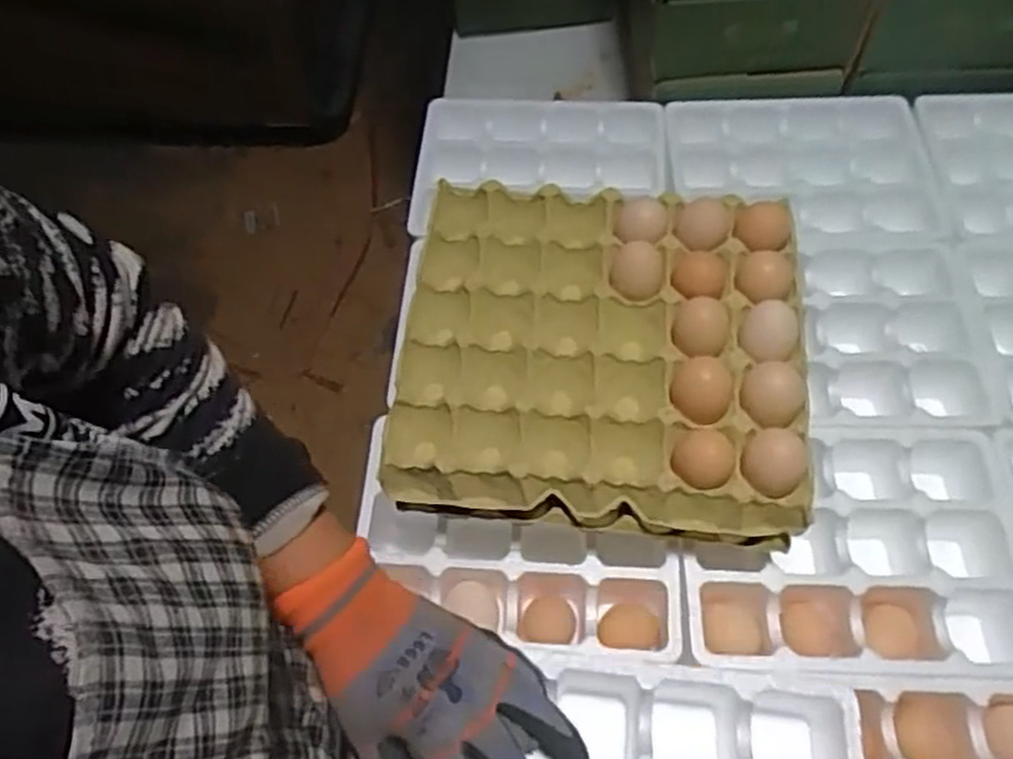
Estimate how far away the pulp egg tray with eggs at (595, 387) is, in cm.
61.2
